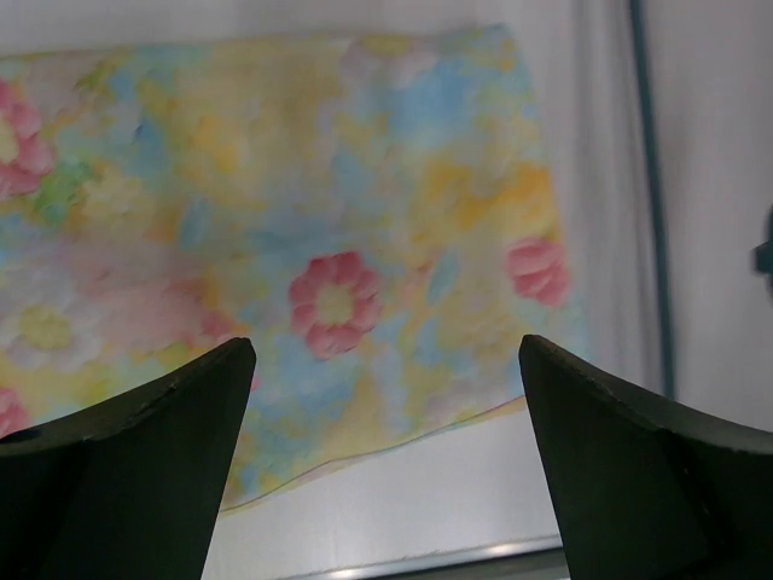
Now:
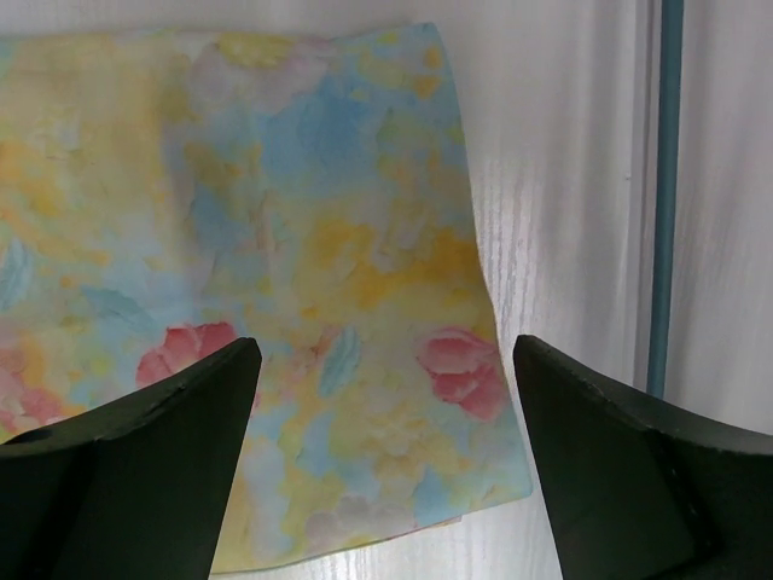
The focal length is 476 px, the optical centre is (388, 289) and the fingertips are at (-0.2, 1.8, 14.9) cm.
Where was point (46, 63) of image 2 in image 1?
[234, 59]
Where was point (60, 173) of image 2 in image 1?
[240, 139]
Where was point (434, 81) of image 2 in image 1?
[511, 61]
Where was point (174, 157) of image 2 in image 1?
[324, 124]
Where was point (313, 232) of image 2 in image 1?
[425, 175]
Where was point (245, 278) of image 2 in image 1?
[371, 215]
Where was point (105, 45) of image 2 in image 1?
[275, 44]
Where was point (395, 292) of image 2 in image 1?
[487, 215]
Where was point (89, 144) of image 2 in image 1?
[263, 116]
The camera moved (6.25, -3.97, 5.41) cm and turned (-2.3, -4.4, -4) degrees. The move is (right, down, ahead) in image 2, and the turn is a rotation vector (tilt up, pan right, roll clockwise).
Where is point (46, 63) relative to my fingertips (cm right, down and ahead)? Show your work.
Same point in image 1: (234, 59)
Lens distortion: small
Without the rotation = (234, 59) rotated by (2.3, 4.4, 4) degrees = (288, 31)
Disparity in x = 288 − 46 = 242 px
Pixels from centre = 288 − 388 = -100 px
Depth = (focal length × move right − pixels from centre × move ahead) ÷ disparity = (476 × 6.25 − (-100) × 5.41) ÷ 242 = (2975 − (-541)) ÷ 242 = 3516 ÷ 242 = 14.5 cm
Right of the camera = (x − centre x) × depth ÷ focal length = (46 − 388) × 14.5 ÷ 476 = -10.4 cm
Down from the camera = (y − centre y) × depth ÷ focal length = (63 − 289) × 14.5 ÷ 476 = -6.9 cm
Offset = (right, down, depth) − fingertips = (-10.4, -6.9, 14.5) − (-0.2, 1.8, 14.9) = (-10.2, -8.7, -0.4) cm
Between the fingers? no
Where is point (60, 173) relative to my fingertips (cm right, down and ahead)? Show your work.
Same point in image 1: (240, 139)
Lens distortion: small
Without the rotation = (240, 139) rotated by (2.3, 4.4, 4) degrees = (289, 112)
Disparity in x = 289 − 60 = 229 px
Pixels from centre = 289 − 388 = -99 px
Depth = (focal length × move right − pixels from centre × move ahead) ÷ disparity = (476 × 6.25 − (-99) × 5.41) ÷ 229 = (2975 − (-535.59)) ÷ 229 = 3510.59 ÷ 229 = 15.3 cm
Right of the camera = (x − centre x) × depth ÷ focal length = (60 − 388) × 15.3 ÷ 476 = -10.5 cm
Down from the camera = (y − centre y) × depth ÷ focal length = (173 − 289) × 15.3 ÷ 476 = -3.7 cm
Offset = (right, down, depth) − fingertips = (-10.5, -3.7, 15.3) − (-0.2, 1.8, 14.9) = (-10.3, -5.5, 0.4) cm
Between the fingers? no
